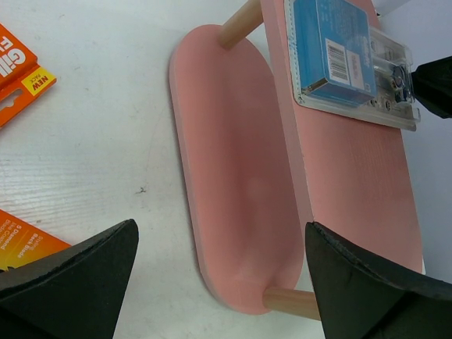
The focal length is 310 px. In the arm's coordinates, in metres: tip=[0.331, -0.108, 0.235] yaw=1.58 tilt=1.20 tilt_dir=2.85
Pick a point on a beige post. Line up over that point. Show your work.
Beige post: pixel (247, 19)
Going straight down, the gripper lands at: (103, 241)
Offset right in the picture ≈ 0.116 m
Offset up in the picture ≈ 0.270 m
Picture right, in the arm's axes = (cos(yaw), sin(yaw)) = (cos(1.58), sin(1.58)) = (-0.009, 1.000)
Picture up, in the arm's axes = (-sin(yaw), cos(yaw)) = (-1.000, -0.009)
Move = offset right × picture right + offset up × picture up = 0.116 × (-0.009, 1.000) + 0.270 × (-1.000, -0.009) = (-0.271, 0.114) m
Target = tip + move = (0.331, -0.108) + (-0.271, 0.114) = (0.060, 0.006) m
Length of the move = √((-0.271)² + 0.114²) = 0.294 m
Lined up before the move (within 0.02 m)? 0.294 ≥ 0.02, so no
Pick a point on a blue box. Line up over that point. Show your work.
Blue box: pixel (332, 27)
Going straight down, the gripper lands at: (103, 241)
Offset right in the picture ≈ 0.104 m
Offset up in the picture ≈ 0.166 m
Picture right, in the arm's axes = (cos(yaw), sin(yaw)) = (cos(1.58), sin(1.58)) = (-0.009, 1.000)
Picture up, in the arm's axes = (-sin(yaw), cos(yaw)) = (-1.000, -0.009)
Move = offset right × picture right + offset up × picture up = 0.104 × (-0.009, 1.000) + 0.166 × (-1.000, -0.009) = (-0.167, 0.103) m
Target = tip + move = (0.331, -0.108) + (-0.167, 0.103) = (0.164, -0.005) m
Length of the move = √((-0.167)² + 0.103²) = 0.196 m
Lined up before the move (within 0.02 m)? 0.196 ≥ 0.02, so no
